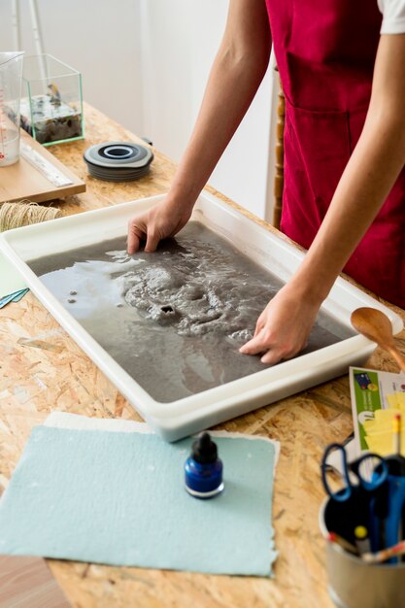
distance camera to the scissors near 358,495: 1.016 m
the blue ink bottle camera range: 1.127 m
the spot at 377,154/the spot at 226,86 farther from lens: the spot at 226,86
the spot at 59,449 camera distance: 1.201 m
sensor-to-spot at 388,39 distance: 1.197 m
